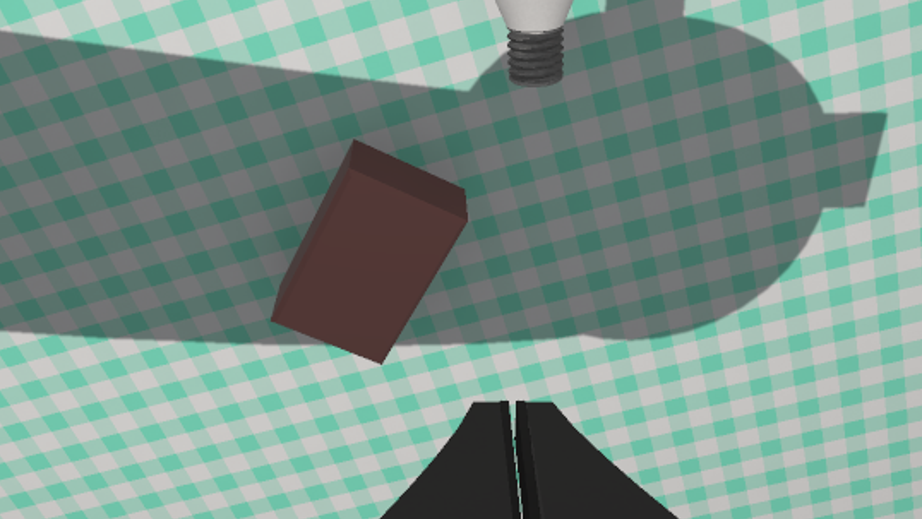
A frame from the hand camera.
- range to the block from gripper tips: 10.4 cm
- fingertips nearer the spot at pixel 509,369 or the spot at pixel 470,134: the spot at pixel 470,134
